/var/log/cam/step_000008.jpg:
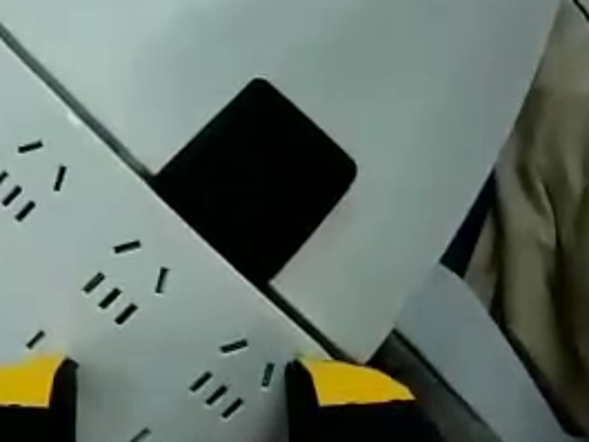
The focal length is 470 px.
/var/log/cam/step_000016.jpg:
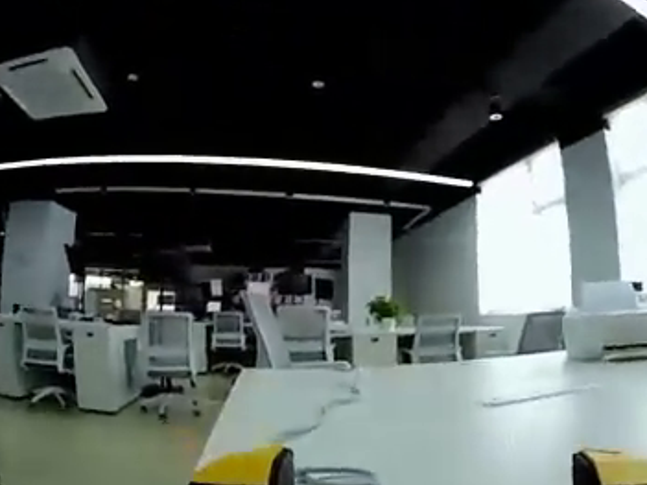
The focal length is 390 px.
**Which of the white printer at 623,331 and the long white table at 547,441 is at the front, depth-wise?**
The long white table

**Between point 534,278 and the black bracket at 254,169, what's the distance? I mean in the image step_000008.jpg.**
278 millimetres

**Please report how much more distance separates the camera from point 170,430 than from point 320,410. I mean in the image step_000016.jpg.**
2021 millimetres

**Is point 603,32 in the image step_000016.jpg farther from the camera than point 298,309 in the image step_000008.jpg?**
Yep

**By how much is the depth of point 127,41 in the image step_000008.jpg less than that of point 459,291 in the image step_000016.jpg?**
4941 millimetres

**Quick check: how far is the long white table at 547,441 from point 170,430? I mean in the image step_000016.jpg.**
2991 millimetres

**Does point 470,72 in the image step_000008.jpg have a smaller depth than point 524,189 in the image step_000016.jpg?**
Yep

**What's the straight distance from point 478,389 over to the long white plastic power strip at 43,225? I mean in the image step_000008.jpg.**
291 millimetres

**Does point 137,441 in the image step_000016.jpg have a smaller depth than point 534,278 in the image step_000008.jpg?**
Nope

